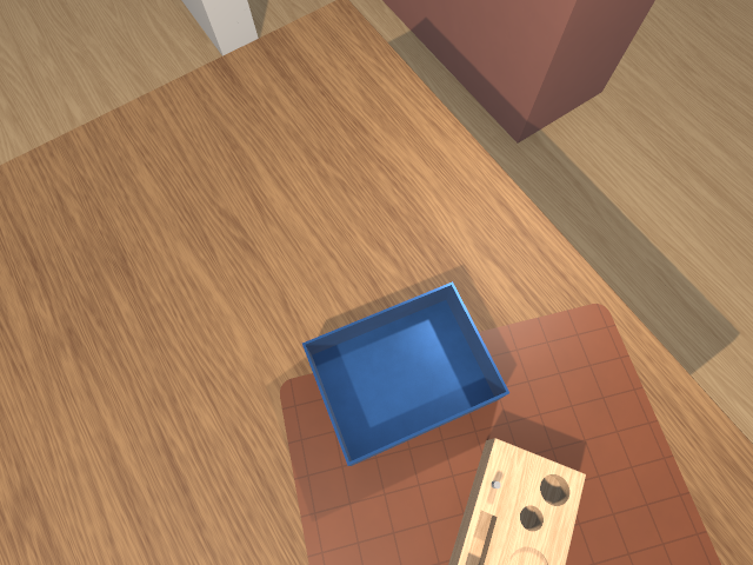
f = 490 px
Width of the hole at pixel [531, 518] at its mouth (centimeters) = 2.3
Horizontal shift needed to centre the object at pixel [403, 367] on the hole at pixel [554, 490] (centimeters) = 19.3
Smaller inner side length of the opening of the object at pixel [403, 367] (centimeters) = 13.2
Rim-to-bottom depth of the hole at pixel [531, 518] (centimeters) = 2.4
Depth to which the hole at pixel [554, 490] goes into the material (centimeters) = 2.6
